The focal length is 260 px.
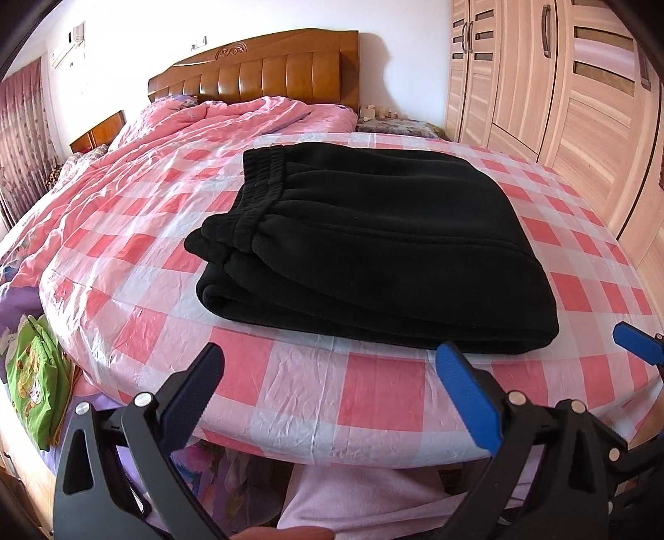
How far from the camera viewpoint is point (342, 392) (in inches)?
6.40

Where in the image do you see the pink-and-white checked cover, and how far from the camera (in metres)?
(332, 386), 0.165 metres

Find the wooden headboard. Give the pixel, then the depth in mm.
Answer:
(266, 71), 1290 mm

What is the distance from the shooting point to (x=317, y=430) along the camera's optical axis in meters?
0.144

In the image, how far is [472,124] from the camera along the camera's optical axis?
3.376 feet

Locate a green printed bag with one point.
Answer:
[37, 386]

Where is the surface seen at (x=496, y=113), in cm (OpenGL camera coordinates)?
(70.6, 68.0, -75.3)

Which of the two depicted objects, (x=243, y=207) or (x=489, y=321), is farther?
(x=243, y=207)

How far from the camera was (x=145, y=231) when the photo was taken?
0.309 m

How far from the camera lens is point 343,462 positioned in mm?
139

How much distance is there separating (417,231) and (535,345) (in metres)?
0.132

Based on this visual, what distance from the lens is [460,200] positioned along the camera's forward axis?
198 mm

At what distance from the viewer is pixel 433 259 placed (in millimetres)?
155

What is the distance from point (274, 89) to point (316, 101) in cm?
30.2

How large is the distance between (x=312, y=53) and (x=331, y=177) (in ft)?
5.376

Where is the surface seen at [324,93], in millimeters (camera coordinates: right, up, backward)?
(-35, 1161, -1358)

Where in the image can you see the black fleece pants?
(374, 245)

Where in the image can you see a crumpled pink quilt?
(174, 137)

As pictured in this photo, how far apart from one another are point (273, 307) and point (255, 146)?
46.7 cm

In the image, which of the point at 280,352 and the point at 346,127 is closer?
the point at 280,352

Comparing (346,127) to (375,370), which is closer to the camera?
(375,370)

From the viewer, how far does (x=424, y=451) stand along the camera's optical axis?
0.434 ft
